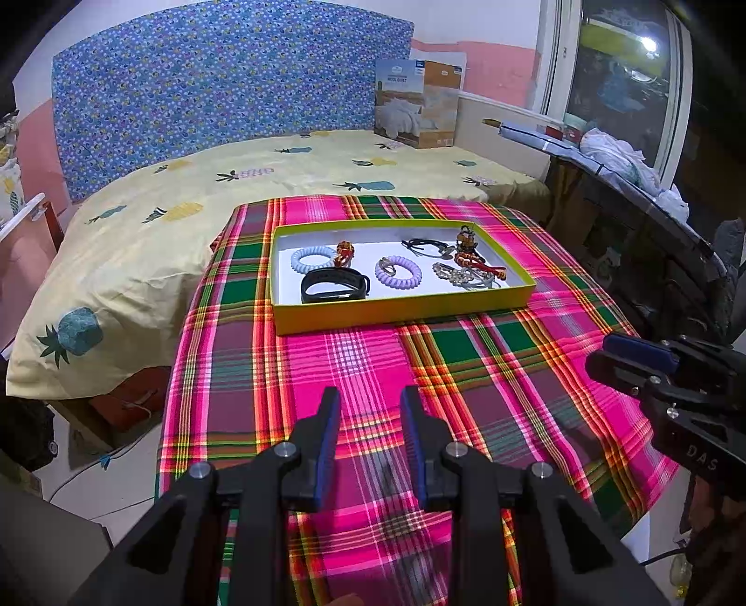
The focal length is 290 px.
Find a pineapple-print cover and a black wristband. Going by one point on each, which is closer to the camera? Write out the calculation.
Pineapple-print cover: pixel (133, 257), depth ≈ 41.5 cm
Black wristband: pixel (345, 276), depth ≈ 28.6 cm
Depths: 28.6 < 41.5
Closer: black wristband
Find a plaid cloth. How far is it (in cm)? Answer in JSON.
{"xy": [506, 377], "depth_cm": 23.0}
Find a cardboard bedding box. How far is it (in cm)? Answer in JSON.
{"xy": [415, 93], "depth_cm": 109.1}
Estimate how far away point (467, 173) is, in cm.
102.1
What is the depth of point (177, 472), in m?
0.141
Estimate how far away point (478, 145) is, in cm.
129.4
